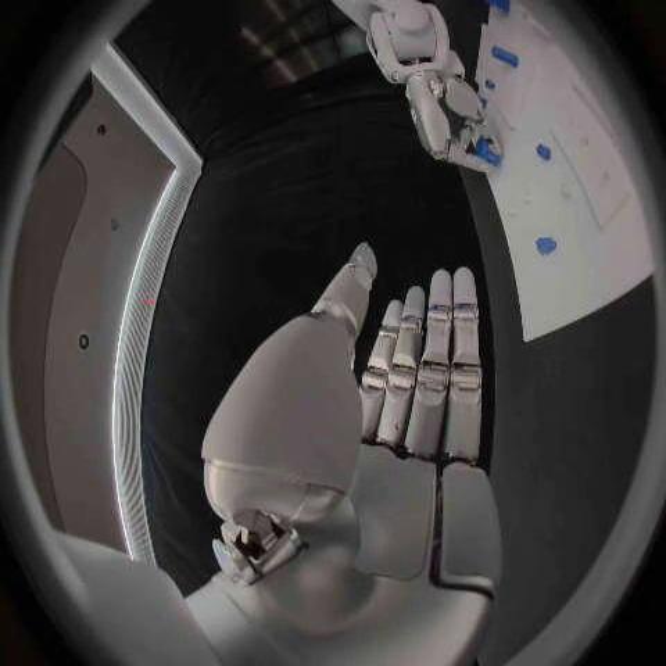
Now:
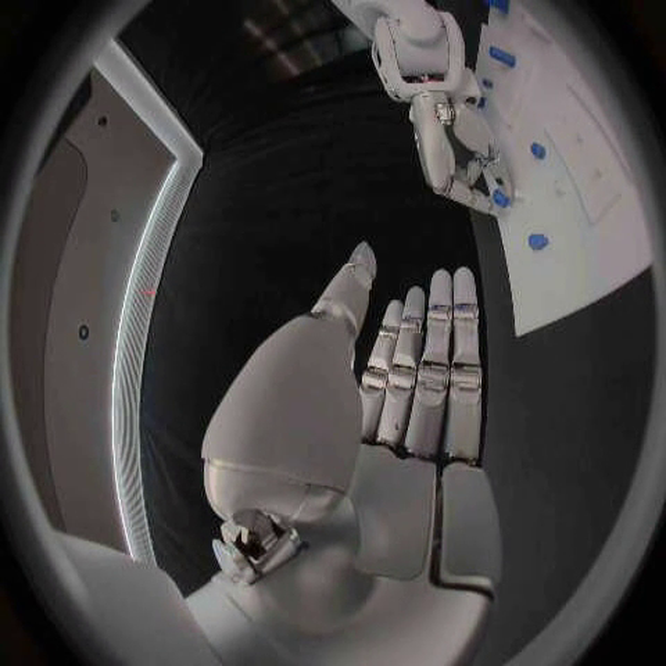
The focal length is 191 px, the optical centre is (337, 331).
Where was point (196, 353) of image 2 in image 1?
[197, 361]
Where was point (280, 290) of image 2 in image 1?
[282, 297]
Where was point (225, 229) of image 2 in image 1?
[225, 236]
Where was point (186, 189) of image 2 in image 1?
[186, 197]
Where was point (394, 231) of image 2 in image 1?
[396, 234]
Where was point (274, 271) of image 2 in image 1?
[275, 278]
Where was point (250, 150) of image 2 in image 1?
[250, 157]
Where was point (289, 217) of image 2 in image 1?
[289, 223]
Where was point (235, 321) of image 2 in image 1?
[236, 329]
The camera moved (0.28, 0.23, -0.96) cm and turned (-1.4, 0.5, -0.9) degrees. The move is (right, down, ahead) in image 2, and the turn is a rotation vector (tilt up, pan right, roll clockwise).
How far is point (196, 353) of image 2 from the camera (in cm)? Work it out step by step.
In image 1: (197, 361)
Lens distortion: too large to triangulate
Estimated depth ≈ 72.7 cm
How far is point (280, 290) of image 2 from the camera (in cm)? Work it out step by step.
In image 1: (282, 297)
Lens distortion: too large to triangulate
Estimated depth ≈ 71.0 cm
